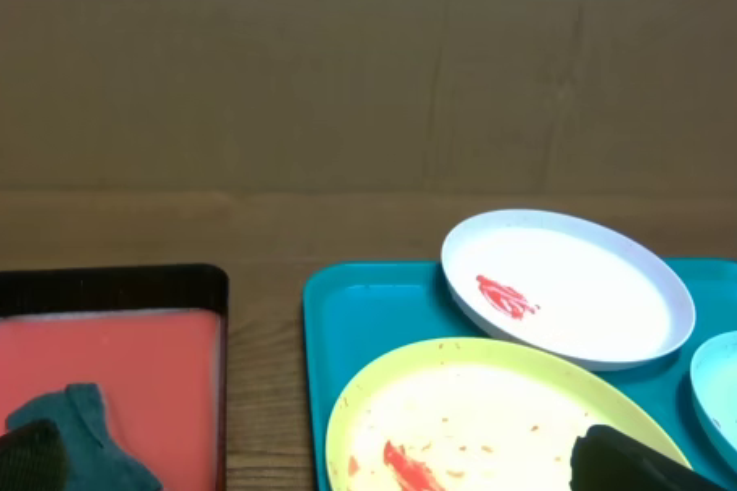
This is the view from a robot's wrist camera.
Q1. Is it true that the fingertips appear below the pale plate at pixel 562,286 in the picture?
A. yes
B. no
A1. A. yes

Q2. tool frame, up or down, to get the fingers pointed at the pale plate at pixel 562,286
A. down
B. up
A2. A. down

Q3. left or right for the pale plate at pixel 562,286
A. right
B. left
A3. A. right

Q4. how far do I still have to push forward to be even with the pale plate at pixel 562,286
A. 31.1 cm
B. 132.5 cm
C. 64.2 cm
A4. A. 31.1 cm

